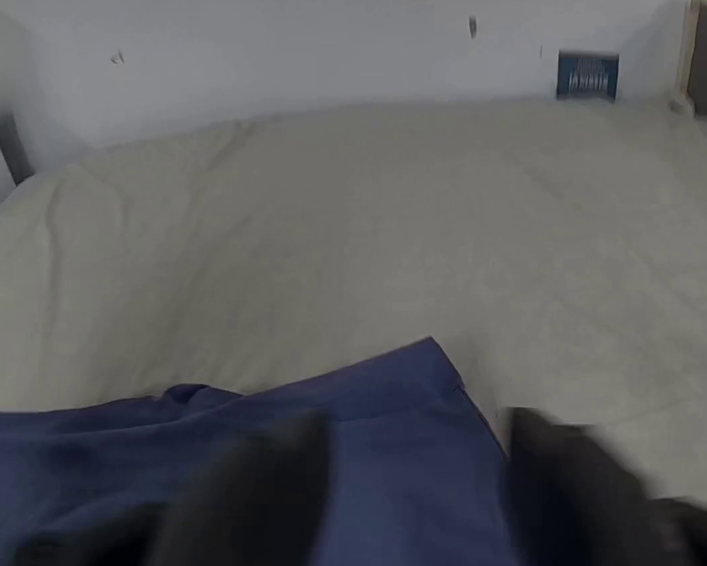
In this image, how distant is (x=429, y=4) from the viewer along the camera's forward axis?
2.294ft

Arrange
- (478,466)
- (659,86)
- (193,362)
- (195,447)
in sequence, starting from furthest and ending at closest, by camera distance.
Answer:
(659,86) → (193,362) → (195,447) → (478,466)

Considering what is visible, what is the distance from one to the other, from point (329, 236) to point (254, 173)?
24.9 cm

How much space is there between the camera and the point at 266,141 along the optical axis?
0.699m

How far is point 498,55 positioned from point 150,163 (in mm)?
839

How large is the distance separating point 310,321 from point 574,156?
1.487 ft

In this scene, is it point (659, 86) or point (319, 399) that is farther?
point (659, 86)

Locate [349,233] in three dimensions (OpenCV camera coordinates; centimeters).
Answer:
(-0.5, -5.5, 42.0)

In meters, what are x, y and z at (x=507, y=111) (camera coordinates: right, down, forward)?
(0.301, -0.344, 0.662)

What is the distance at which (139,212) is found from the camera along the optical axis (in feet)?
1.829

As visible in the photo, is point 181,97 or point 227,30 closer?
point 227,30

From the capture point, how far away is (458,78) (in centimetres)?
80.7

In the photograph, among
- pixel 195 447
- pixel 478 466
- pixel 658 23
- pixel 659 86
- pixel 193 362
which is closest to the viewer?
pixel 478 466

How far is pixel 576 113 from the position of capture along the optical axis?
62.6 cm

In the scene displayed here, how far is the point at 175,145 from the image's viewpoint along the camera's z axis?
0.803m

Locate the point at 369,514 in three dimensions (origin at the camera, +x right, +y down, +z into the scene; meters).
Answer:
(0.004, 0.135, 0.198)

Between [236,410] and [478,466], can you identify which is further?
[236,410]

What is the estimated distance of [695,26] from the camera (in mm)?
501

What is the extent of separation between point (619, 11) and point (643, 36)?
9.8 cm

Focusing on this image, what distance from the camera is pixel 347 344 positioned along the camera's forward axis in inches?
12.08

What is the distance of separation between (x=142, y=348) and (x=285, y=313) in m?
0.150

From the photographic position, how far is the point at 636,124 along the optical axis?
558mm

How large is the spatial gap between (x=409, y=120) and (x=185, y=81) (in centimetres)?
64.7
